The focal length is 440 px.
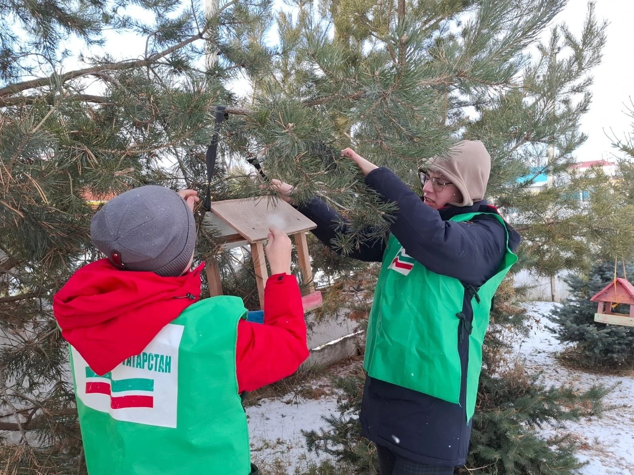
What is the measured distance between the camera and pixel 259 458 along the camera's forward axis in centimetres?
332

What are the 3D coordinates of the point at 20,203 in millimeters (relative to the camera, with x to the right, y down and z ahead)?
(-694, -79, 1031)

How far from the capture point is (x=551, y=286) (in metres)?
7.81

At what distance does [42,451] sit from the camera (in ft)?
4.90

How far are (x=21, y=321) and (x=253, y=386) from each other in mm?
1314

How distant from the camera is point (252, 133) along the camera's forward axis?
3.56ft

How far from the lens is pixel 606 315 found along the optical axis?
10.1ft

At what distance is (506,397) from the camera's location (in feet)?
9.36

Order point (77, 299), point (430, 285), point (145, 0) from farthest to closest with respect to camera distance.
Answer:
point (145, 0) > point (430, 285) > point (77, 299)

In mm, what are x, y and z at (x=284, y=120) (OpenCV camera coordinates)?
(-75, -270, 1013)

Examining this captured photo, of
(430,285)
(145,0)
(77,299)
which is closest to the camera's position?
(77,299)

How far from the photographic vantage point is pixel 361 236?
160cm

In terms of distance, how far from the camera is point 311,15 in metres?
3.32

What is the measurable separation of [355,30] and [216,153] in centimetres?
256

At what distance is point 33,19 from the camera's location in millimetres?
2078

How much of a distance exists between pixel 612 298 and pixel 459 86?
249 centimetres

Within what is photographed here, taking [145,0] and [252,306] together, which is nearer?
[252,306]

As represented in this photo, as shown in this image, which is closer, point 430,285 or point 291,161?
point 291,161

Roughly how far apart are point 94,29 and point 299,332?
6.89ft

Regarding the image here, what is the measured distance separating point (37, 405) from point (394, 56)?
5.62 feet

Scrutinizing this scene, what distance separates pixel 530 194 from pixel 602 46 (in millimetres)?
1042

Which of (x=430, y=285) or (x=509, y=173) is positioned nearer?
(x=430, y=285)

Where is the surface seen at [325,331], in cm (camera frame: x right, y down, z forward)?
(10, 111, 523)
